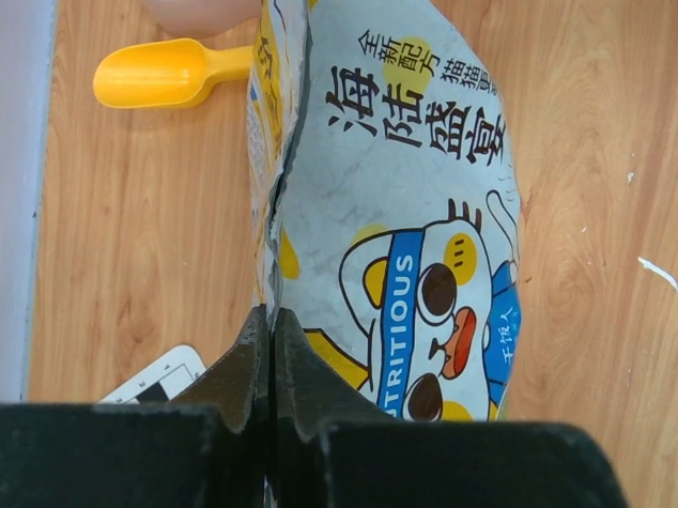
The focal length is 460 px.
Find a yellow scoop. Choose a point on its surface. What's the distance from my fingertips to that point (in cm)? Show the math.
Where the fingertips would meet: pixel (273, 315), depth ≈ 14.9 cm
Yellow scoop: pixel (164, 74), depth ≈ 41.7 cm
Forward = object depth − fingertip depth = 41.7 − 14.9 = 26.8 cm
Right of the fingertips ≈ -10.2 cm
Down from the fingertips ≈ -18.7 cm
Distance = √(forward² + right² + down²) = √(26.8² + (-10.2)² + (-18.7)²) = 34.2 cm
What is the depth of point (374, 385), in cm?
17.3
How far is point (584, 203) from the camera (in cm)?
33.9
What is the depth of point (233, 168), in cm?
44.3
